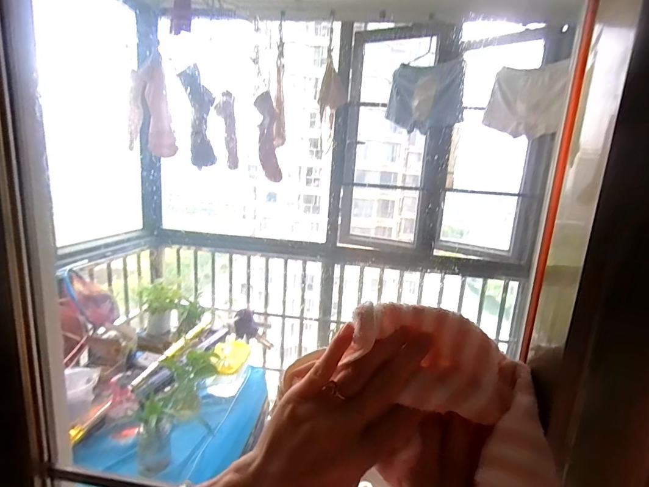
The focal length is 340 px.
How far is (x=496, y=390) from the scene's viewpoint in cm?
24.2

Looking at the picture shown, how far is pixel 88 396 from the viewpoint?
0.955 meters

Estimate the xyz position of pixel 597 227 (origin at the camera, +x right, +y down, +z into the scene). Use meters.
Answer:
(0.157, -0.009, 0.198)

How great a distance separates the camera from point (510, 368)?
10.11 inches

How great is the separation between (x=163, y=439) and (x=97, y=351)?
1.651 feet

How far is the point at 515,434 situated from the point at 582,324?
0.266 feet

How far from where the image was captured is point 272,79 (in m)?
1.181

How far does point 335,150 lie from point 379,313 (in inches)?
62.17

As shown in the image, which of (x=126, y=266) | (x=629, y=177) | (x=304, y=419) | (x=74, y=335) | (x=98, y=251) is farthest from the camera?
(x=126, y=266)

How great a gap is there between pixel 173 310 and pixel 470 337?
1596 mm

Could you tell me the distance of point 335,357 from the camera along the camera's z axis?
257 millimetres

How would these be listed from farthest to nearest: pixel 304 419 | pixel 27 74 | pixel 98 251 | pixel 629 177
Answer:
pixel 98 251 → pixel 27 74 → pixel 304 419 → pixel 629 177

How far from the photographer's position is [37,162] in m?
0.340

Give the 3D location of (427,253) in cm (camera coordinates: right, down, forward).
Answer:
(54.3, 5.3, 181.7)

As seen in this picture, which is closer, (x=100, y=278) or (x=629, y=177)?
(x=629, y=177)

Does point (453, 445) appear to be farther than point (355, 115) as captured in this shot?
No

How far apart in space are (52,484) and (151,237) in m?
1.675

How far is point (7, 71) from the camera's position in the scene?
0.300 metres

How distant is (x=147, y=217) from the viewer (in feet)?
6.105

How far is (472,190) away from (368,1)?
40.25 inches

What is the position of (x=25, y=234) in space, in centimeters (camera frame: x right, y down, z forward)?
(-27.9, -0.8, 32.1)

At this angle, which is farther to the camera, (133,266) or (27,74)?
(133,266)

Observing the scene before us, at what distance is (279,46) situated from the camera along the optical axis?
1.194m
